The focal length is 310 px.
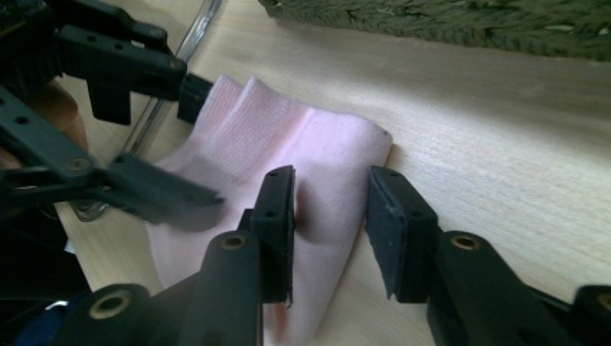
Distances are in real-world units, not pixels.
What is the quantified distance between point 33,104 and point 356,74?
5.75 inches

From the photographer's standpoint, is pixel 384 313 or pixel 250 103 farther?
pixel 250 103

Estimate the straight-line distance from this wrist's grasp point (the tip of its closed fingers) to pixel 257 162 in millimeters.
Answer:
31

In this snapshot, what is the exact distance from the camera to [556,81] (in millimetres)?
91

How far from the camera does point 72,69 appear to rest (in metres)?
0.134

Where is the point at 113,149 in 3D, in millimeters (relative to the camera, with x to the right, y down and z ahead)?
(-145, -17, 236)

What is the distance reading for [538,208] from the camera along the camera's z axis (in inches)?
3.37

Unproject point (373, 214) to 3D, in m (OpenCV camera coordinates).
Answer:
(0.019, 0.012, 0.086)

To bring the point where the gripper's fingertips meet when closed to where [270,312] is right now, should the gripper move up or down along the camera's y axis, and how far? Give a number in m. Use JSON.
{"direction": "down", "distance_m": 0.035}

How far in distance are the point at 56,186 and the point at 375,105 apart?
4.51 inches

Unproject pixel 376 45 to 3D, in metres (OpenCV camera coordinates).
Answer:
(0.030, -0.053, 0.132)

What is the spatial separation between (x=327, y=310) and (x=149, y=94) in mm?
122

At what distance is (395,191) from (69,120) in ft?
0.543

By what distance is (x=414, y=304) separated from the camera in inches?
3.77

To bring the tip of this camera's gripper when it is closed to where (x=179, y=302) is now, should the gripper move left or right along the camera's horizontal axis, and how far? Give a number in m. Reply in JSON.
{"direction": "left", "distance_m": 0.031}

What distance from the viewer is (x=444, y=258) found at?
6.1 centimetres

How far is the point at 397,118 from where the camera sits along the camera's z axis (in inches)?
4.60

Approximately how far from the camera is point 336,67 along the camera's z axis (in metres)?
0.141

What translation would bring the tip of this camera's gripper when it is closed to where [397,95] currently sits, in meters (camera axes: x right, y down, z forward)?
(0.026, -0.036, 0.007)

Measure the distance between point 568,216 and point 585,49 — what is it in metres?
0.046

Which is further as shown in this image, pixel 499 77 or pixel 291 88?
pixel 291 88

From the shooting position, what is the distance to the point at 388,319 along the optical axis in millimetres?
99

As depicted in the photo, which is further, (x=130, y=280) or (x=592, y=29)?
(x=130, y=280)

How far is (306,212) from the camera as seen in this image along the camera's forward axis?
9.6cm

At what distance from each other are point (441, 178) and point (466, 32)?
0.161 ft

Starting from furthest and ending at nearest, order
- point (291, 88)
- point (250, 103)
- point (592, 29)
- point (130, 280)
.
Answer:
point (130, 280) → point (291, 88) → point (250, 103) → point (592, 29)

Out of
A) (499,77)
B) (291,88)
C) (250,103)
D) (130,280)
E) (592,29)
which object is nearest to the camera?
(592,29)
